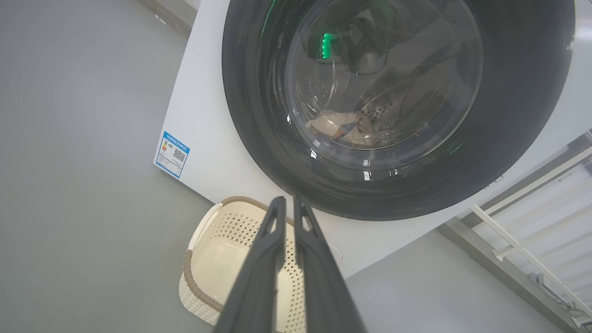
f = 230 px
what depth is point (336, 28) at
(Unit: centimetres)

Estimated at 34.7 cm.

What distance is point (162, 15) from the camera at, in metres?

1.032 m, roughly.

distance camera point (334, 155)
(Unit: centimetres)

Point (334, 155) sits about 45.6 cm away.

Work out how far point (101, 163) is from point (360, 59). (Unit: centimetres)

About 59.1 cm apart.

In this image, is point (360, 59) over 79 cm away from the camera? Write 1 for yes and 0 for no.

0

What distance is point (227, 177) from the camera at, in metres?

It's roughly 0.515 m from the lens.

